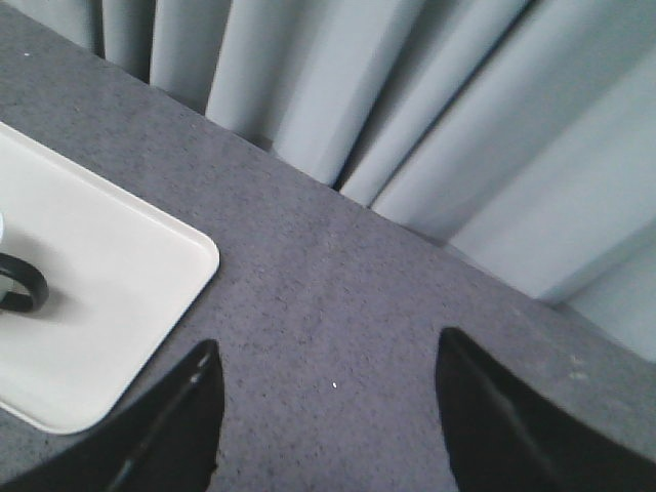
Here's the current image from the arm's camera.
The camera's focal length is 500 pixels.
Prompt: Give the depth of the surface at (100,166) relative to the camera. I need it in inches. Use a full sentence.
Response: The estimated depth of the surface at (100,166) from the camera is 21.0 inches.

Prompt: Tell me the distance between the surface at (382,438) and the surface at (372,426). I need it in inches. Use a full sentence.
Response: distance from the surface at (382,438) to the surface at (372,426) is roughly 0.5 inches

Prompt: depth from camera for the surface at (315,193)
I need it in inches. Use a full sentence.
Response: The surface at (315,193) lies at roughly 24.1 inches from the camera.

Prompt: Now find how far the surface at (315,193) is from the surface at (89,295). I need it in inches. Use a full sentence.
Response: The segment joining the surface at (89,295) and the surface at (315,193) has a length of 10.9 inches.

